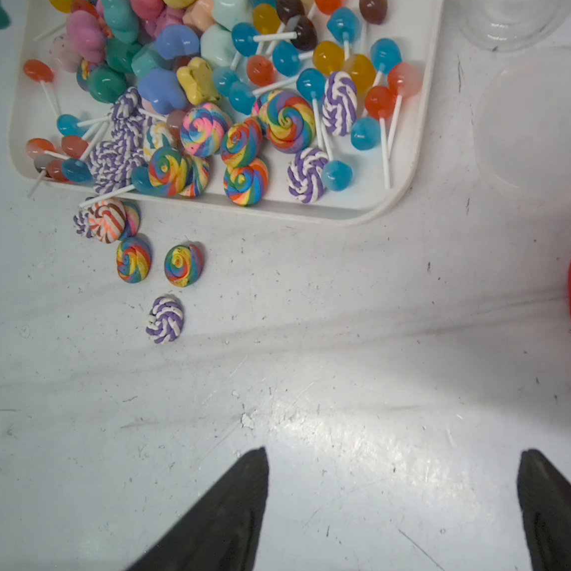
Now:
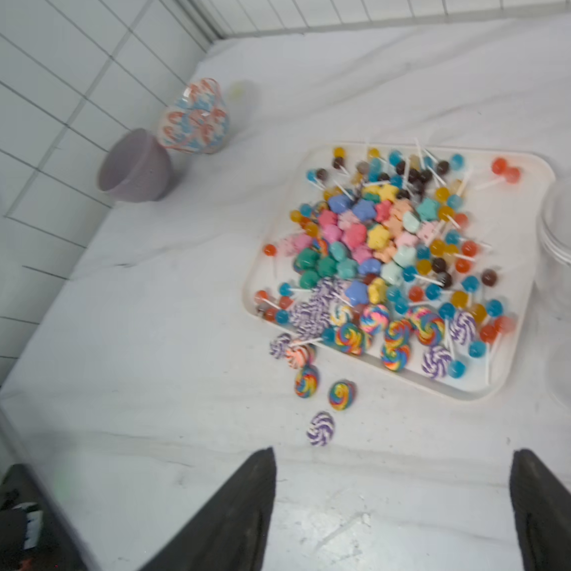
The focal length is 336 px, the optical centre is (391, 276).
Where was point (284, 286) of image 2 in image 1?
[67, 121]
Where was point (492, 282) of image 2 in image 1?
[380, 13]
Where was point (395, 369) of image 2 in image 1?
[248, 202]
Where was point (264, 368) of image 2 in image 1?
[76, 256]
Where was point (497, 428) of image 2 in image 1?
[411, 253]
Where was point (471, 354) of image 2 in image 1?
[358, 144]
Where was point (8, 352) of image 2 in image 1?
out of view
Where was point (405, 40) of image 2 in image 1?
out of view
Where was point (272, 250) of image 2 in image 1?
[42, 71]
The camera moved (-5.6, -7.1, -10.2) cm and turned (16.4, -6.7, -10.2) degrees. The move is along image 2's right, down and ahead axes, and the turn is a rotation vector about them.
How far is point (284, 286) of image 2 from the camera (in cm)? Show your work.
Match in image 1: (67, 121)
Lens distortion: small, but non-square pixels can throw off triangulation
Depth by eye: about 37.4 cm
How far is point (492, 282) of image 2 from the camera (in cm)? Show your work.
Match in image 1: (380, 13)
Lens distortion: small, but non-square pixels can throw off triangulation
Depth by eye: about 29.0 cm
